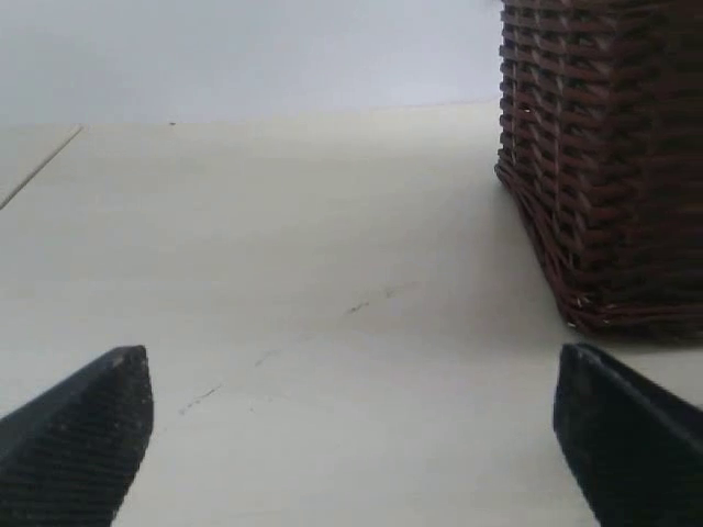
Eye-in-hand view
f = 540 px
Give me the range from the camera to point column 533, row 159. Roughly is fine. about 409 mm
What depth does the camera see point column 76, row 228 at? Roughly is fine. about 492 mm
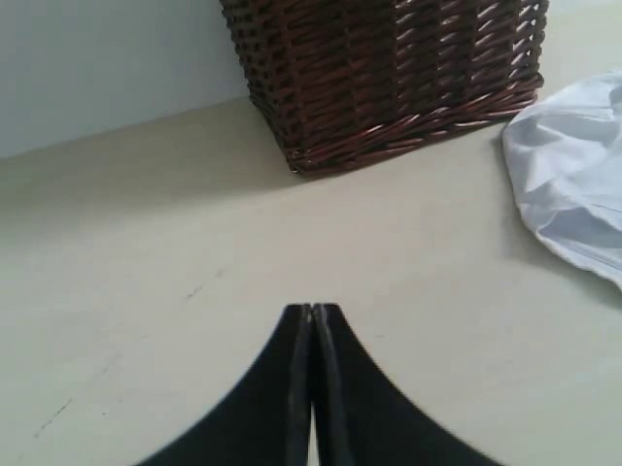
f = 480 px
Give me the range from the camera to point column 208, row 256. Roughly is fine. about 402 mm
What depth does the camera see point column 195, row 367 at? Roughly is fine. about 316 mm
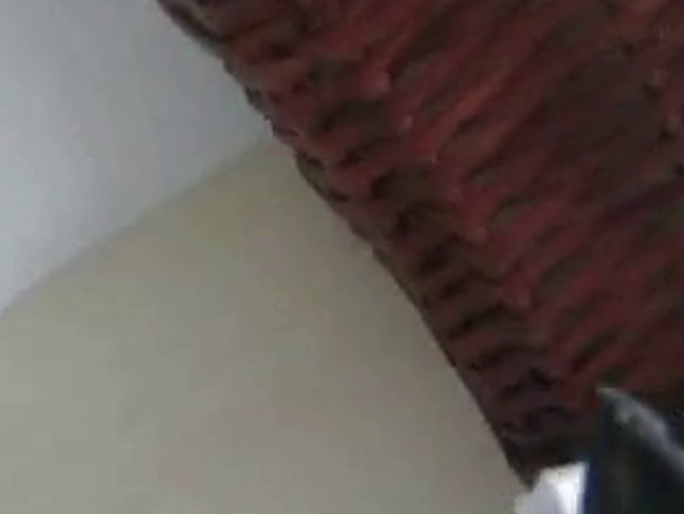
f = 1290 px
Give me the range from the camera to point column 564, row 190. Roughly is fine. about 292 mm
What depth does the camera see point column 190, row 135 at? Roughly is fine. about 539 mm
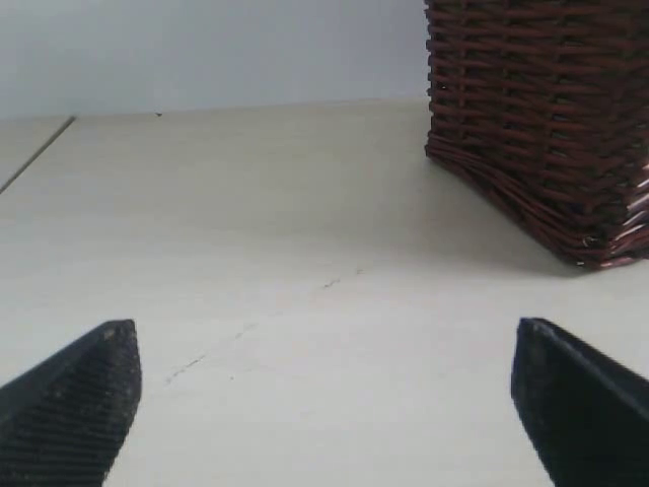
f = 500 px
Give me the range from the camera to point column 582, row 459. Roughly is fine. about 92 mm
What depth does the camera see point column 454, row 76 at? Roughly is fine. about 417 mm
